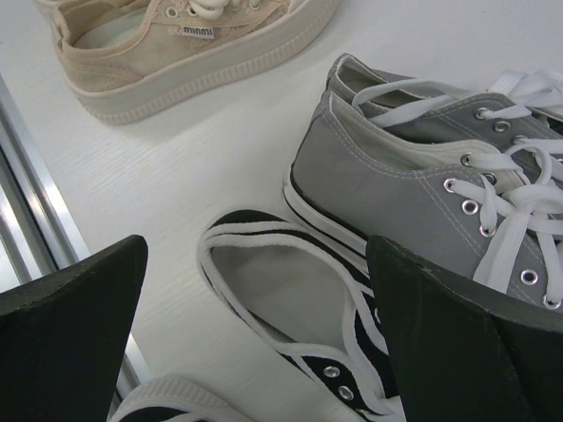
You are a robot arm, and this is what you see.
After the black-and-white sneaker seen at (293, 298) and the ridged aluminium rail seen at (8, 156) trade places, the black-and-white sneaker seen at (293, 298) ends up on which side of where it started in the image, left or right?
A: right
B: left
B

Assuming x increases rightward, does the ridged aluminium rail seen at (8, 156) have a smaller x-coordinate than the image's centre pixel?
A: no
B: yes
B

If a waterline drawn on the image rose steadily from its bottom edge, which of the ridged aluminium rail seen at (8, 156) or the black-and-white sneaker seen at (293, 298) would it reach last?
A: the ridged aluminium rail
B: the black-and-white sneaker
A

